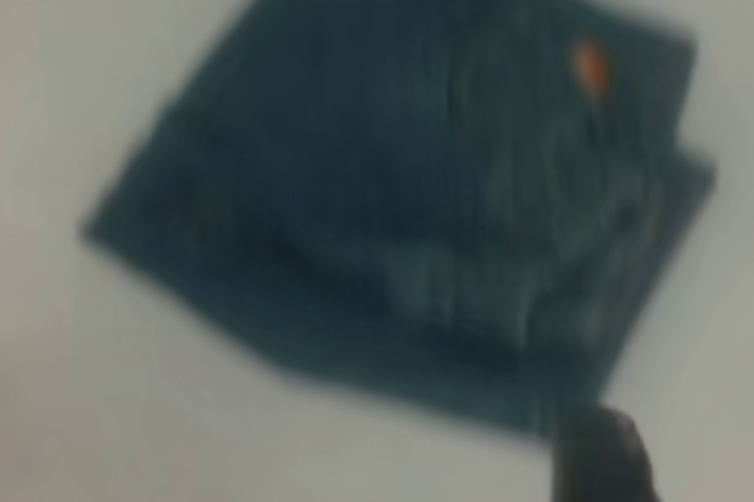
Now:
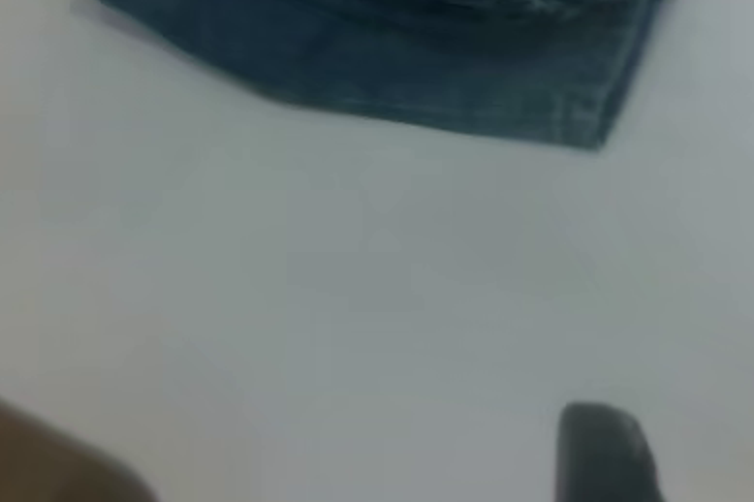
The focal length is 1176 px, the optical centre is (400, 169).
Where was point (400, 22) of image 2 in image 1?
[403, 330]
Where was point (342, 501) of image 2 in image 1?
out of view
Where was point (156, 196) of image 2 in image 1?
[172, 492]
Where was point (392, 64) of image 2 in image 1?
[393, 374]
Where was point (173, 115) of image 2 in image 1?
[192, 407]
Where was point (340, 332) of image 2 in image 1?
out of view
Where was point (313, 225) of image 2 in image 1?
out of view
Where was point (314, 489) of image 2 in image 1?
out of view
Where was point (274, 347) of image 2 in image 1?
out of view
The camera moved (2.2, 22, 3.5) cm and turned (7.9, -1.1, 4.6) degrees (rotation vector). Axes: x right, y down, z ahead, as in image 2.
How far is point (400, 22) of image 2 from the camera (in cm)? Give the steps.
Match in image 1: (403, 330)
Lens distortion: small
With the camera's turn undone = (403, 330) rotated by (-7.9, 1.1, -4.6) degrees = (446, 498)
Shift in y = 498 - 22 = 476 px
Pixels from centre = 498 - 169 = 329 px
Depth = (focal length * move down - pixels from centre * move ahead) / shift = (1176 * 22 - 329 * 3.5) / 476 = (25872 - 1151.5) / 476 = 24720.5 / 476 = 51.9 cm
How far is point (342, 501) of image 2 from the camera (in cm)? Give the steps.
Match in image 1: out of view, so can't triangulate
Depth ≈ 41.7 cm
